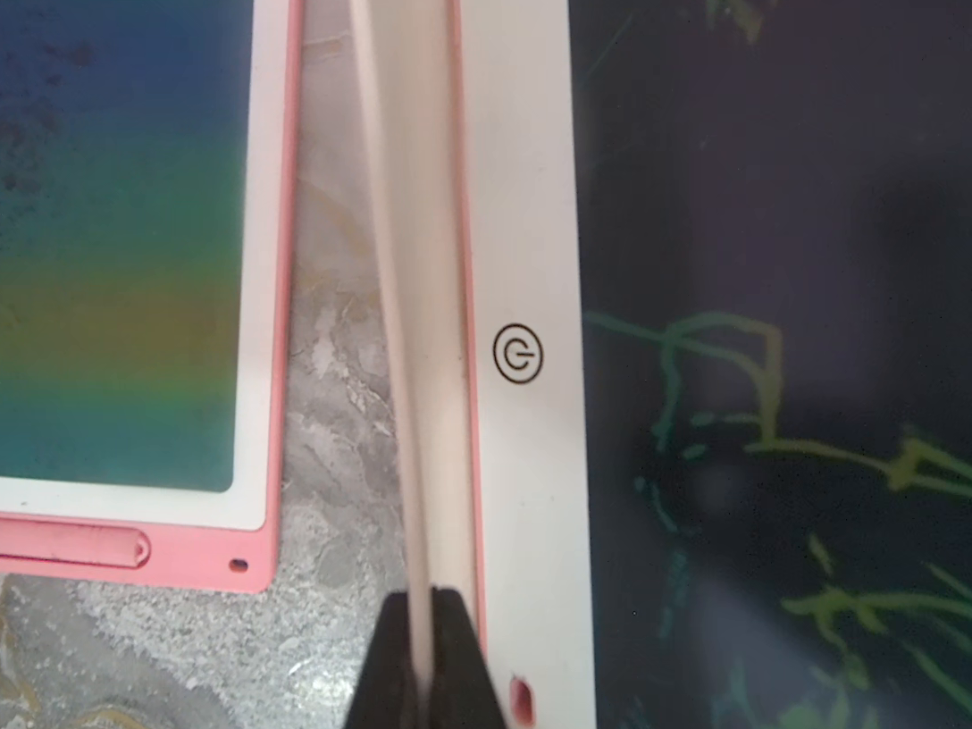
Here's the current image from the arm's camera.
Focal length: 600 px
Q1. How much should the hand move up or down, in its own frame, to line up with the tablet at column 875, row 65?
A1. up 2.9 in

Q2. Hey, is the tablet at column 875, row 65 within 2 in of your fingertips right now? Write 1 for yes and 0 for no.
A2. 0

